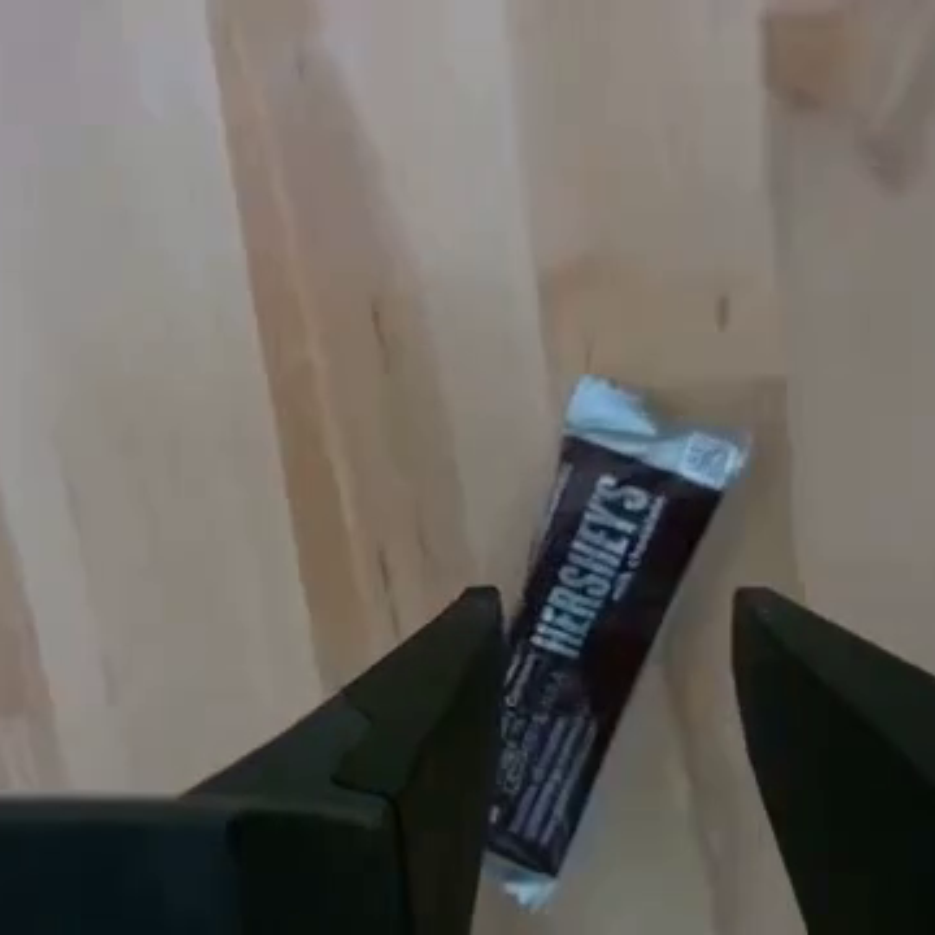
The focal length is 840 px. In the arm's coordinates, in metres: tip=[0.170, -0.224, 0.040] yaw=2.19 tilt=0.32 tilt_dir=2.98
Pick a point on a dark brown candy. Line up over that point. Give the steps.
Dark brown candy: pixel (593, 624)
Where the gripper would land: (572, 576)
Error right in the picture ≈ 0.004 m
Error up in the picture ≈ -0.008 m
Picture right, in the arm's axes = (cos(yaw), sin(yaw)) = (cos(2.19), sin(2.19)) = (-0.580, 0.814)
Picture up, in the arm's axes = (-sin(yaw), cos(yaw)) = (-0.814, -0.580)
Move = error right × picture right + error up × picture up = 0.004 × (-0.580, 0.814) + (-0.008) × (-0.814, -0.580) = (0.004, 0.008) m
New position = tip + move = (0.170, -0.224) + (0.004, 0.008) = (0.174, -0.216) m
Length of the move = √(0.004² + 0.008²) = 0.009 m
Lined up before moving (within 0.02 m)? 0.009 < 0.02, so yes
